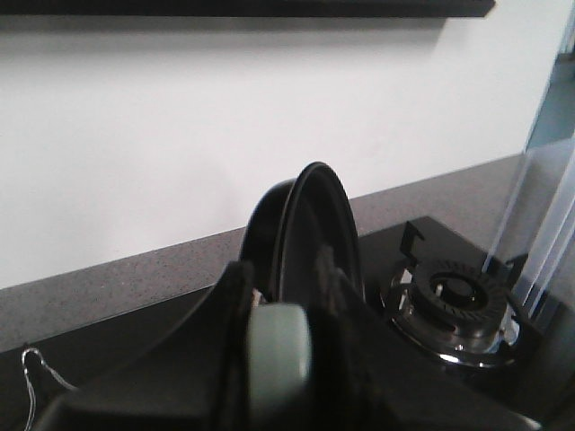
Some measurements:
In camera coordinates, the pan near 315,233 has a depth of 26.3 cm.
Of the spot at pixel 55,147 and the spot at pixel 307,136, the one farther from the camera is the spot at pixel 307,136.
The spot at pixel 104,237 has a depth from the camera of 55.1 cm.
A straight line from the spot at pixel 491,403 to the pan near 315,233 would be 19.9 cm long.
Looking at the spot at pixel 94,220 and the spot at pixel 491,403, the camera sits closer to the spot at pixel 491,403.
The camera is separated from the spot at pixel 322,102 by 64.3 cm.
